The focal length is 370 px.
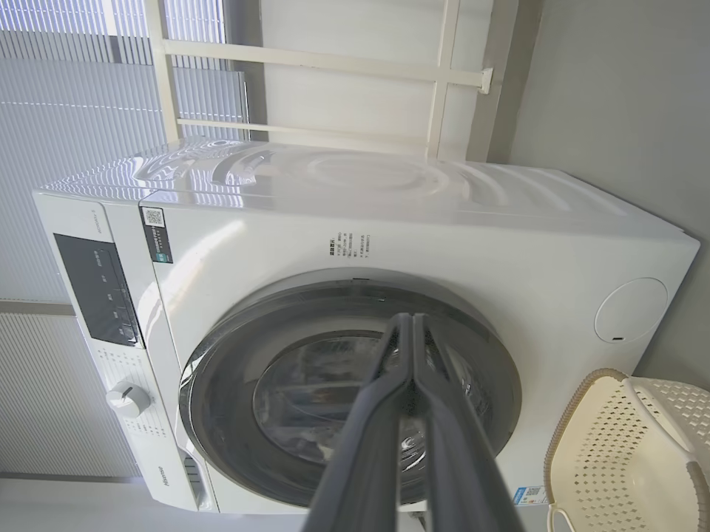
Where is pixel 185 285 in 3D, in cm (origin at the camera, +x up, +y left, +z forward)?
(-2.3, 19.3, 44.2)

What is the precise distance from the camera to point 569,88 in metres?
0.756

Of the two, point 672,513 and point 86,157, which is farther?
point 86,157

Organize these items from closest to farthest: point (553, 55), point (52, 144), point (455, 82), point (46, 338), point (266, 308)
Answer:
point (266, 308)
point (553, 55)
point (455, 82)
point (52, 144)
point (46, 338)

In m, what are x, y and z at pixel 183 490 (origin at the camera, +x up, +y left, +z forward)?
(-0.377, 0.285, 0.636)

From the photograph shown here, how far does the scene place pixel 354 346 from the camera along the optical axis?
51.5cm

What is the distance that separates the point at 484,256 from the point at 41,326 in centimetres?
175.7

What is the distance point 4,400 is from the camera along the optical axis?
1.693 meters

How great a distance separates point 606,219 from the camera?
43.1 cm

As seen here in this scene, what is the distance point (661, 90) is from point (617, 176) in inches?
5.76

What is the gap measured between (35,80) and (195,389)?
1178 mm

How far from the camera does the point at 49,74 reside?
109.6 cm

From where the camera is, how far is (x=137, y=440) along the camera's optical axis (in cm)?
58.7

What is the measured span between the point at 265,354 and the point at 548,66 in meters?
0.937

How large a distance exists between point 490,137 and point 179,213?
2.905 feet

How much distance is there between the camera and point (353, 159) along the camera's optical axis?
2.115 ft

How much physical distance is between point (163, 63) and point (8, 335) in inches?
51.08

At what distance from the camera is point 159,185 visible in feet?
1.480

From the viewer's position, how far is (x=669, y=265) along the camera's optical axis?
0.409m

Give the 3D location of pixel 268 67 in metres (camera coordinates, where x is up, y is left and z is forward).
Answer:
(0.561, 0.240, 1.053)

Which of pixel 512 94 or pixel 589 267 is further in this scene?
pixel 512 94

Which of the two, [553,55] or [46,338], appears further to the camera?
[46,338]

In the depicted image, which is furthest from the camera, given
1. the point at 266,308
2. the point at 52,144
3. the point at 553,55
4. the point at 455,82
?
the point at 52,144
